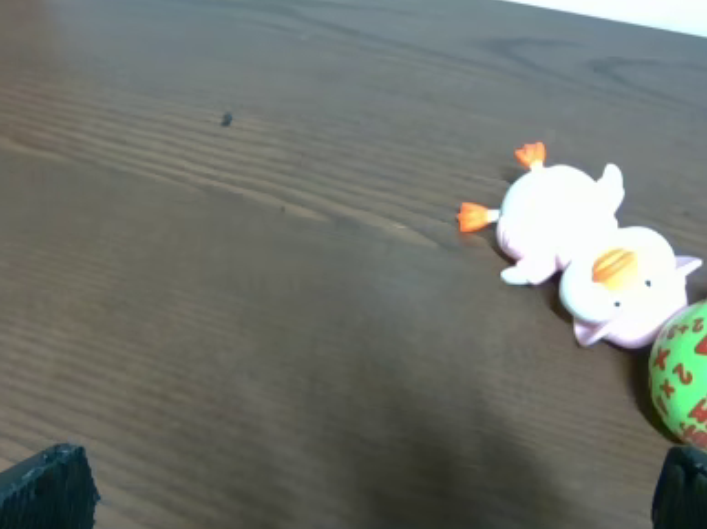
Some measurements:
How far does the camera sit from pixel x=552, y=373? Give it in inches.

10.5

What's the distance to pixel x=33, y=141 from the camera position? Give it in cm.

36.1

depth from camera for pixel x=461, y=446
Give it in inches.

9.5

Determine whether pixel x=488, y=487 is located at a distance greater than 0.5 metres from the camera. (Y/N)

N

